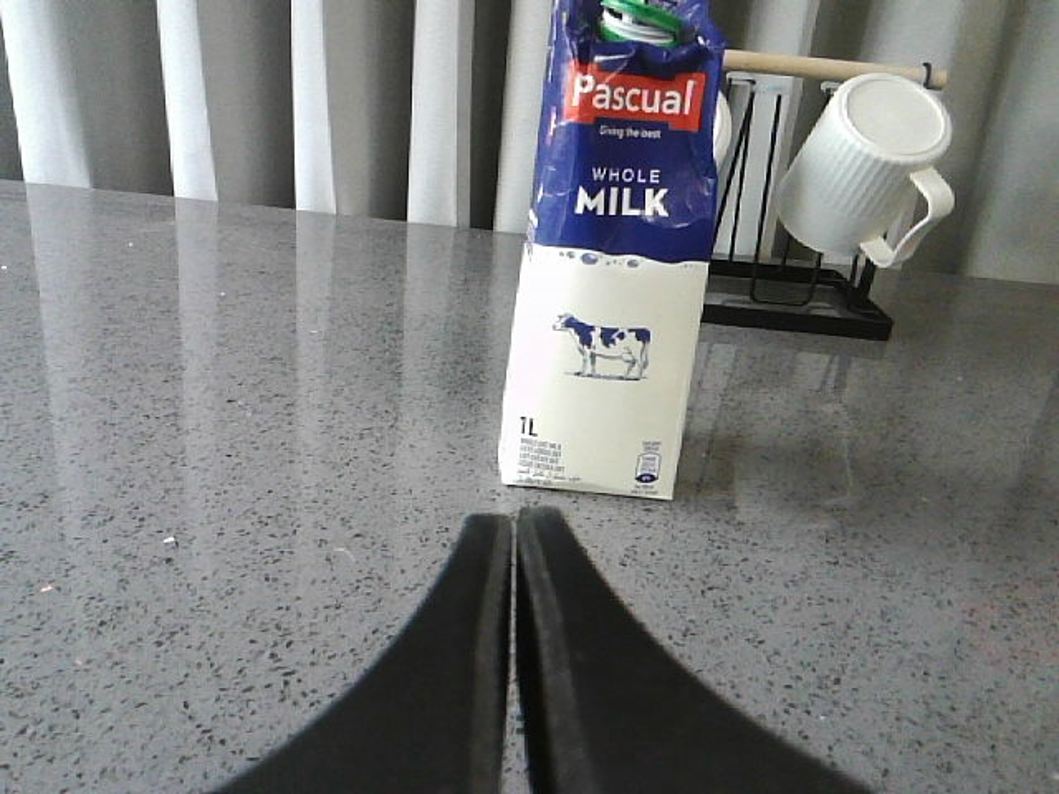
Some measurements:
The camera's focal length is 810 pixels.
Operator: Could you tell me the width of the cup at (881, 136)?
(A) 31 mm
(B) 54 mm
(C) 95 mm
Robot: C
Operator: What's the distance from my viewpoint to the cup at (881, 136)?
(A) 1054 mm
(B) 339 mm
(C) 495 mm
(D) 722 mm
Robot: C
